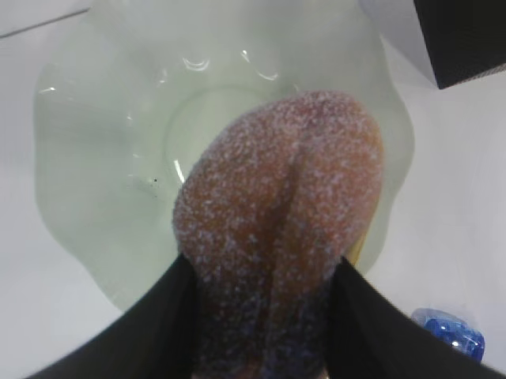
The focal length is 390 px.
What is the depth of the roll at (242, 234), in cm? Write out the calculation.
True span: about 5.1 cm
Edges: (175, 234), (362, 234)
Span in pixels = 362 - 175 = 187 px
Distance = focal length * true span / span in pixels = 390 * 5.1 / 187 = 10.6 cm
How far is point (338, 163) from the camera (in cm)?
10.3
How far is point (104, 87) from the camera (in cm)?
24.4
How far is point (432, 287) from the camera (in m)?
0.281
